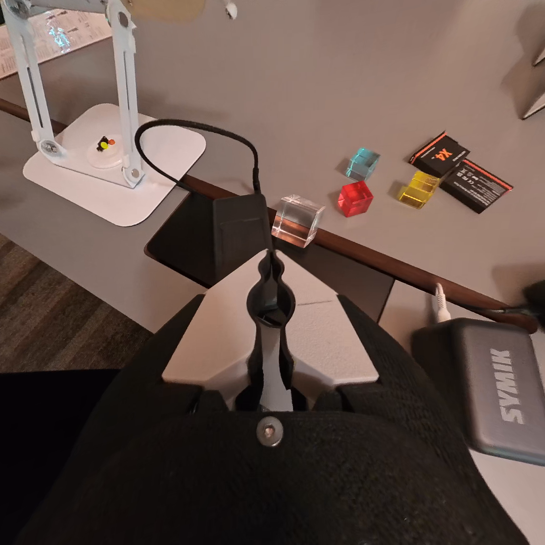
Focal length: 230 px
camera range to the spot at pixel (437, 56) = 351 millimeters.
farther item, the spot at pixel (172, 220) vs the spot at pixel (202, 372) = The spot at pixel (172, 220).
lens-to-spot at pixel (430, 354) distance = 169 millimeters.
